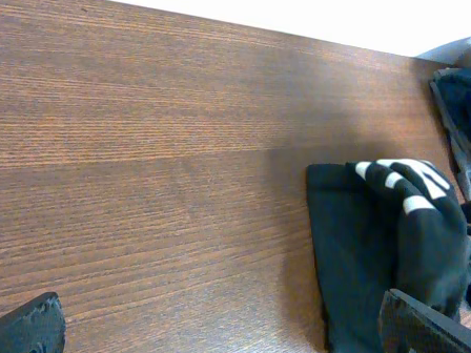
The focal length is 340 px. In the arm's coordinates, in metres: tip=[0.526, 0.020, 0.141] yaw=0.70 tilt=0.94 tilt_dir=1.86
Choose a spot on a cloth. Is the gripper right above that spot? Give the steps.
Cloth: at (371, 235)
Spot straight below the gripper: (109, 315)
Offset right in the image ≈ 0.252 m
Offset up in the image ≈ 0.082 m
Image right, in the arm's axes = (cos(yaw), sin(yaw)) = (cos(0.70), sin(0.70)) = (0.765, 0.644)
Image up, in the arm's axes = (-sin(yaw), cos(yaw)) = (-0.644, 0.765)
Move = offset right × image right + offset up × image up = 0.252 × (0.765, 0.644) + 0.082 × (-0.644, 0.765) = (0.140, 0.225) m
Target = tip + move = (0.526, 0.020) + (0.140, 0.225) = (0.666, 0.245) m
Distance to move = √(0.140² + 0.225²) = 0.265 m
Lined up (within 0.02 m)? 0.265 ≥ 0.02, so no
